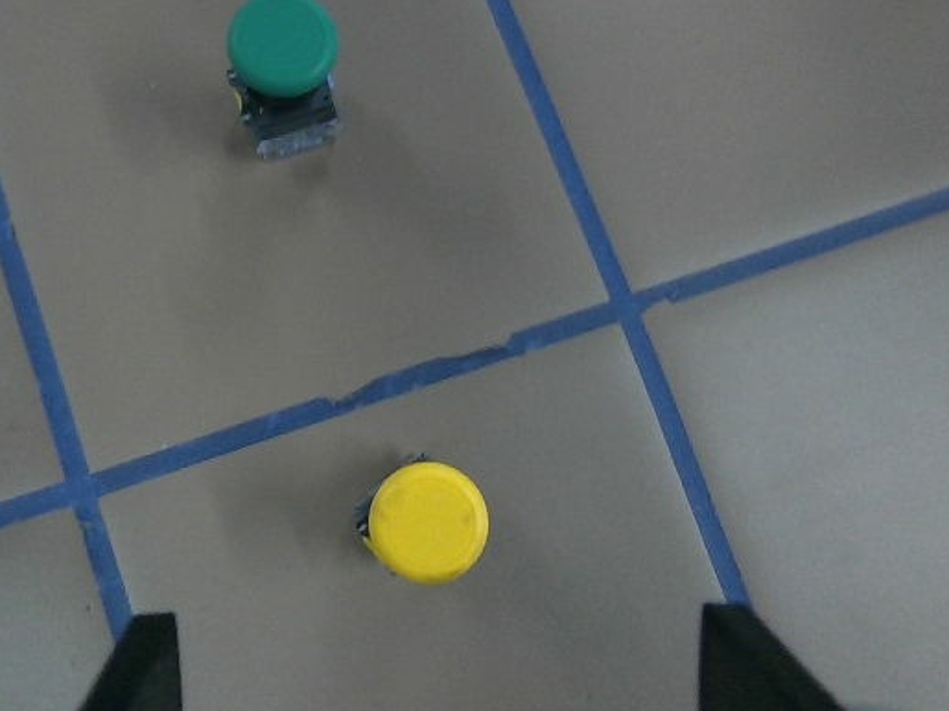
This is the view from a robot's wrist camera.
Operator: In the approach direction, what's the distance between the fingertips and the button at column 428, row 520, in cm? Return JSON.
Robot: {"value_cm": 11.4}
